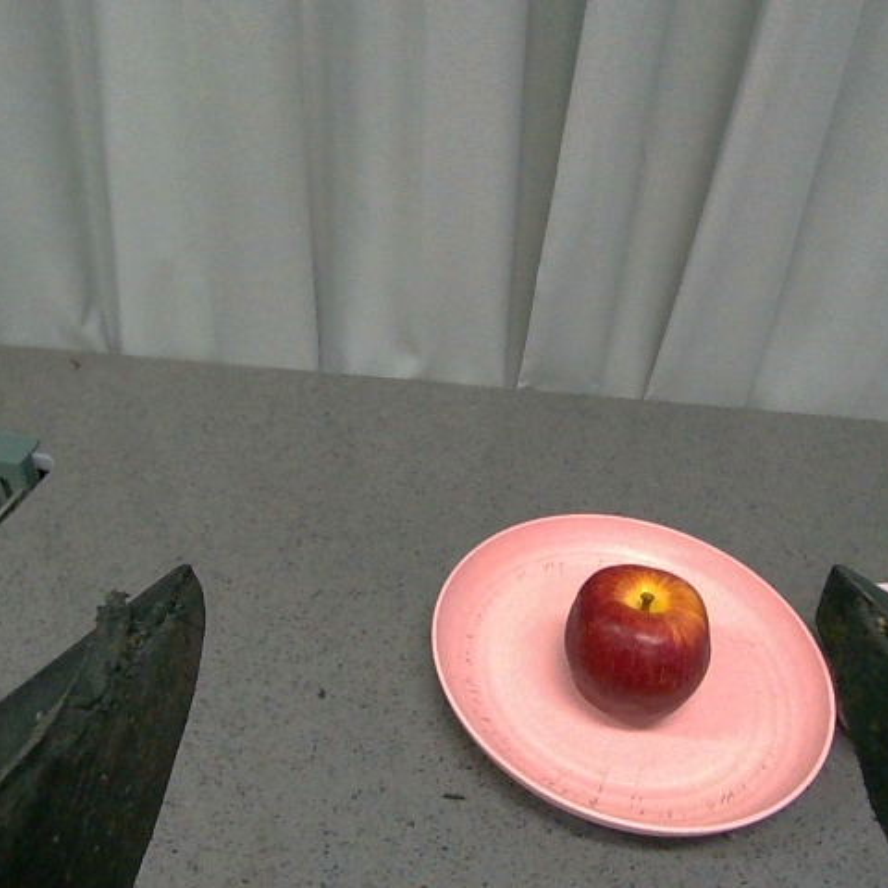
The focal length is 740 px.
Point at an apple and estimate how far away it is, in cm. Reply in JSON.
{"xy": [635, 629], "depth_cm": 37.7}
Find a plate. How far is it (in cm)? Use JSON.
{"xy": [742, 748], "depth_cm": 40.1}
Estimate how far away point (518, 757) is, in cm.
38.7
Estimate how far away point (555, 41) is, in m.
0.58
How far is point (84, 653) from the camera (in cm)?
7.8
